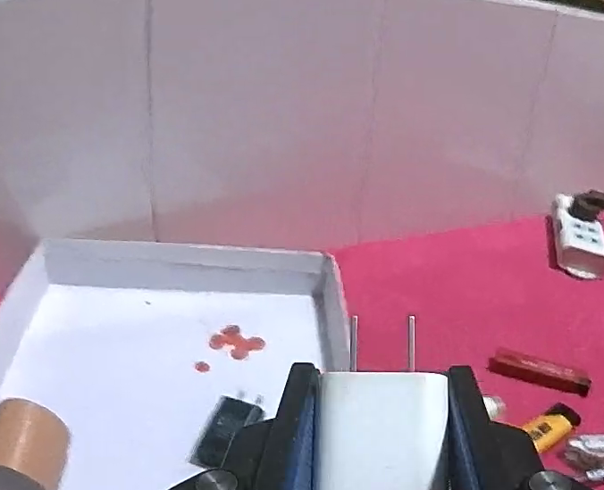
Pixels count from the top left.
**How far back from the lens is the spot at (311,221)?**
Depth: 506 mm.

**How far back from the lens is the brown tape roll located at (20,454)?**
Depth: 250 mm.

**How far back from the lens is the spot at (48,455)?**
Depth: 264 mm.

